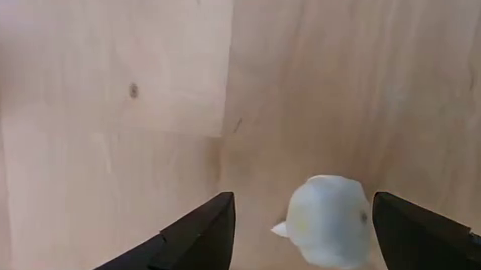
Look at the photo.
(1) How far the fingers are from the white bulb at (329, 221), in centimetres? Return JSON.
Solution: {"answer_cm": 0.8}
